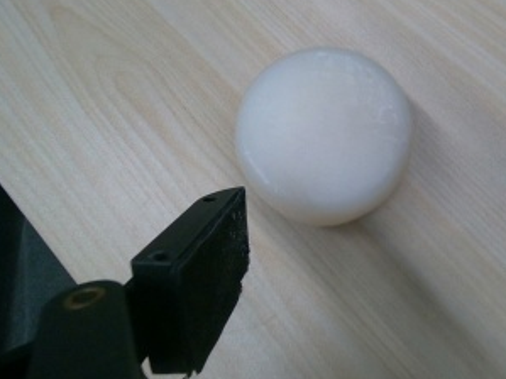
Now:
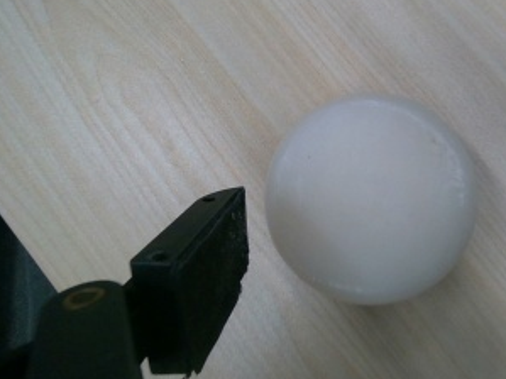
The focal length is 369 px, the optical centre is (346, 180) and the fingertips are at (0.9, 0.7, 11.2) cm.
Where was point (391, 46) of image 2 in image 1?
[340, 29]
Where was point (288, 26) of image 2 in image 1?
[254, 21]
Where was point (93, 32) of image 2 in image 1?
[93, 39]
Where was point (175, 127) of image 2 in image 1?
[163, 109]
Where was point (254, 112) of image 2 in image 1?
[229, 89]
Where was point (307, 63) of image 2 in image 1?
[271, 48]
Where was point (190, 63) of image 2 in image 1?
[174, 56]
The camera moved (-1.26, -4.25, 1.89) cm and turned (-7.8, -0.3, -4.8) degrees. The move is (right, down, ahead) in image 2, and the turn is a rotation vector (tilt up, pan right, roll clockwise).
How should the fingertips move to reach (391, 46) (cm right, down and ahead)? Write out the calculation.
Same point in image 1: (340, 29)
Lens distortion: small
Corrected for the turn = (340, 29) rotated by (7.8, 0.3, 4.8) degrees = (357, -33)
Parallax in y = -33 − 46 = -79 px
Pixels from centre = -33 − 180 = -213 px
Depth = (focal length × move down − pixels from centre × move ahead) / parallax = (369 × (-4.25) − (-213) × 1.89) / (-79) = (-1568.25 − (-402.57)) / (-79) = -1165.68 / (-79) = 14.8 cm
Right of the camera = (x − centre x) × depth / focal length = (391 − 346) × 14.8 / 369 = 1.8 cm
Down from the camera = (y − centre y) × depth / focal length = (46 − 180) × 14.8 / 369 = -5.4 cm
Offset = (right, down, depth) − fingertips = (1.8, -5.4, 14.8) − (0.9, 0.7, 11.2) = (0.9, -6.1, 3.6) cm
Between the fingers? no
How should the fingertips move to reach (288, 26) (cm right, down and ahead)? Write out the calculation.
Same point in image 1: (254, 21)
Lens distortion: small
Corrected for the turn = (254, 21) rotated by (7.8, 0.3, 4.8) degrees = (266, -50)
Parallax in y = -50 − 26 = -76 px
Pixels from centre = -50 − 180 = -230 px
Depth = (focal length × move down − pixels from centre × move ahead) / parallax = (369 × (-4.25) − (-230) × 1.89) / (-76) = (-1568.25 − (-434.7)) / (-76) = -1133.55 / (-76) = 14.9 cm
Right of the camera = (x − centre x) × depth / focal length = (288 − 346) × 14.9 / 369 = -2.3 cm
Down from the camera = (y − centre y) × depth / focal length = (26 − 180) × 14.9 / 369 = -6.2 cm
Offset = (right, down, depth) − fingertips = (-2.3, -6.2, 14.9) − (0.9, 0.7, 11.2) = (-3.2, -6.9, 3.7) cm
Between the fingers? no
